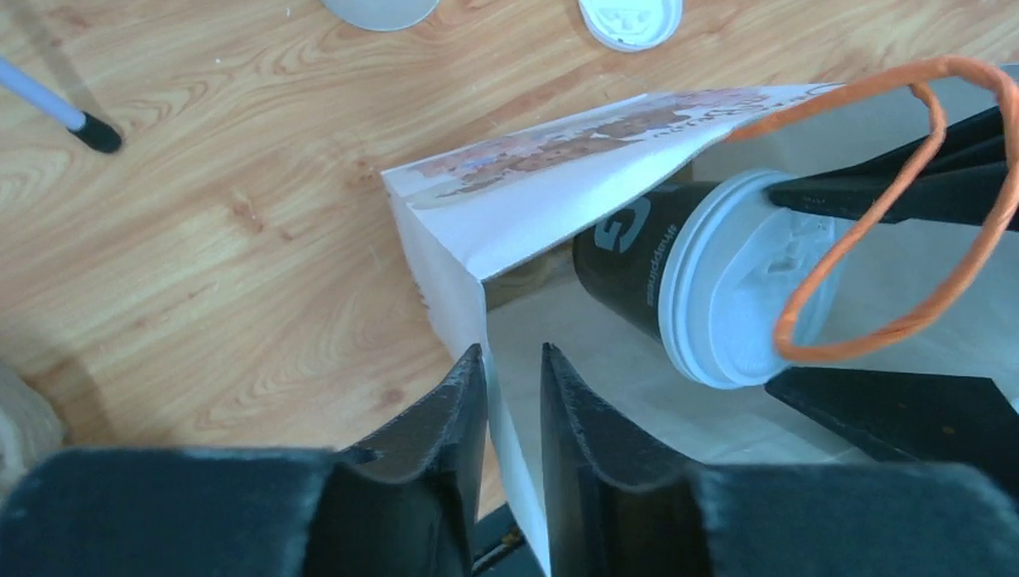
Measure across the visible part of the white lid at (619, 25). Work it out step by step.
Real span ≈ 8.0 cm
Edge pixels: (587, 25), (678, 25)
Span in pixels = 678 - 587 = 91 px
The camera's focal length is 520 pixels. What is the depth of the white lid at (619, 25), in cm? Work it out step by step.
Distance from the camera = focal length * real span / span in pixels = 520 * 8.0 / 91 = 45.7 cm
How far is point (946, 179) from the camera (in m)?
0.13
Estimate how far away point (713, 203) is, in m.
0.19
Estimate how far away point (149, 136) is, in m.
0.37
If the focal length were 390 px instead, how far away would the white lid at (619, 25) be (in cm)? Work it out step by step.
Distance from the camera = focal length * real span / span in pixels = 390 * 8.0 / 91 = 34.3 cm
